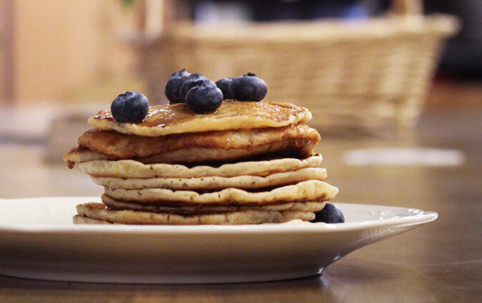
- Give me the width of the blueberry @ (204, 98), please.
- 0.015m wide.
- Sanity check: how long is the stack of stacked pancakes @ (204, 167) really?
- Probably 0.104m.
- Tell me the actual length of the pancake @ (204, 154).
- Around 0.103m, longest side.
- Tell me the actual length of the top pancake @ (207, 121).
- 0.091m end to end.
